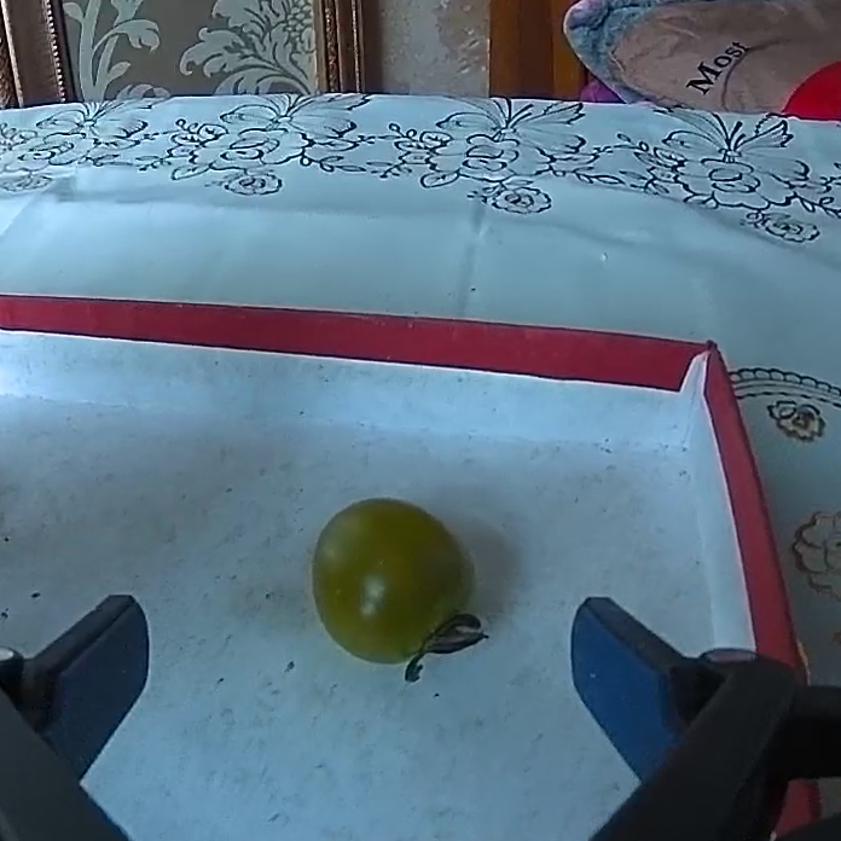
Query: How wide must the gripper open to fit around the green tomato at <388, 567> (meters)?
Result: About 0.033 m
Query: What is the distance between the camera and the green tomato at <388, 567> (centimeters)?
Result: About 17.8 cm
